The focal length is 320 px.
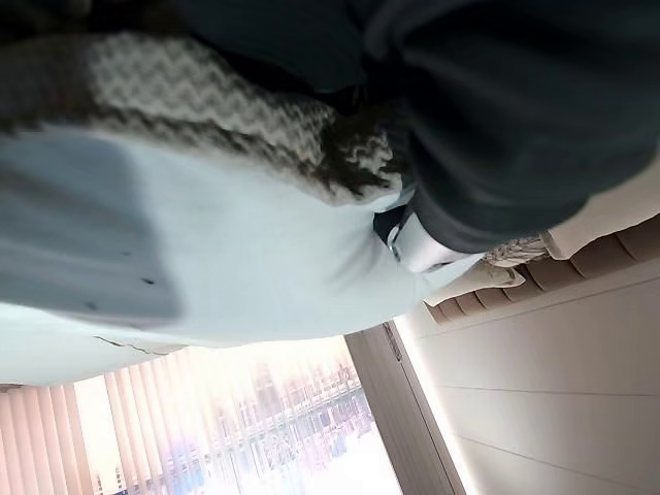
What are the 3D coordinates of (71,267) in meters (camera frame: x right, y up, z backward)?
(-0.088, -0.001, -0.107)

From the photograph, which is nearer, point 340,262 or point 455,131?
point 455,131

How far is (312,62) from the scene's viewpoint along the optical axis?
0.288 feet

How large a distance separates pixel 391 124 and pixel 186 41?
0.054 meters

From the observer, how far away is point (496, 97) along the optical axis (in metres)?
0.064

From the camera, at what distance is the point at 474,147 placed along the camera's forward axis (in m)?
0.074

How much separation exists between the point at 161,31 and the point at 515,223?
105 mm

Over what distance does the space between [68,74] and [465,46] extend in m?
0.086

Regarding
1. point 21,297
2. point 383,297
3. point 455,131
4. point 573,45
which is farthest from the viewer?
point 383,297

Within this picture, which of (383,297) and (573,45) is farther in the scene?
(383,297)

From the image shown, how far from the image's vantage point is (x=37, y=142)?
0.074 metres

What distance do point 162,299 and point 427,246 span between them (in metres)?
0.110

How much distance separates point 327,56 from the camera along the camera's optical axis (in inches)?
3.41

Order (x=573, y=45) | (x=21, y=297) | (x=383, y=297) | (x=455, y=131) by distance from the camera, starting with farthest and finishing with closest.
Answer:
1. (x=383, y=297)
2. (x=21, y=297)
3. (x=455, y=131)
4. (x=573, y=45)

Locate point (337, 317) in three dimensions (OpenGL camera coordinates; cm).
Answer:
(0.0, -2.9, -18.2)

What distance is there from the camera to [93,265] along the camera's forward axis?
107 millimetres

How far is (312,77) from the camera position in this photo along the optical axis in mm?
90

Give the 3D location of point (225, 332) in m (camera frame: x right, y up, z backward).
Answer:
(-0.058, -0.035, -0.169)

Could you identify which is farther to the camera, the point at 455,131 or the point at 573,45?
the point at 455,131

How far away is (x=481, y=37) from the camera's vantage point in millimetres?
60

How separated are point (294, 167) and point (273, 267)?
5.0 cm

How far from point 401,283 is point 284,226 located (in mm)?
96

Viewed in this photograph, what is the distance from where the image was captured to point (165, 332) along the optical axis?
0.160m
